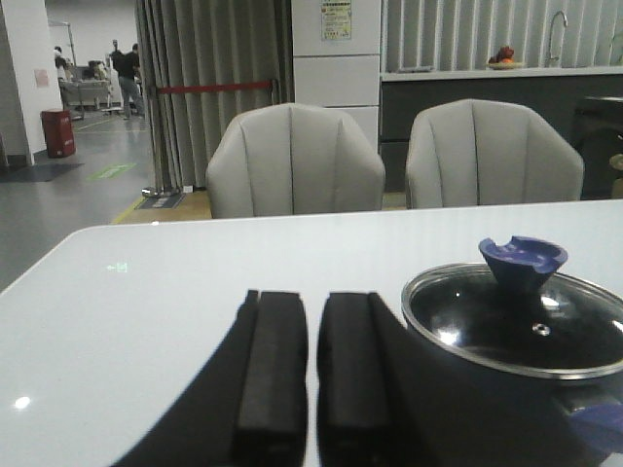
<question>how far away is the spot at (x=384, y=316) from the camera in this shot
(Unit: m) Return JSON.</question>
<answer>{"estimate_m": 0.103}</answer>
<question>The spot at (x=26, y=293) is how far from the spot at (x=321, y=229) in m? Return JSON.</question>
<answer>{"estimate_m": 0.442}</answer>
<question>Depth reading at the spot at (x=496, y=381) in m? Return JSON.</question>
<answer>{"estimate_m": 0.306}</answer>
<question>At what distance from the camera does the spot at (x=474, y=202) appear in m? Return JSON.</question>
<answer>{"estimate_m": 1.376}</answer>
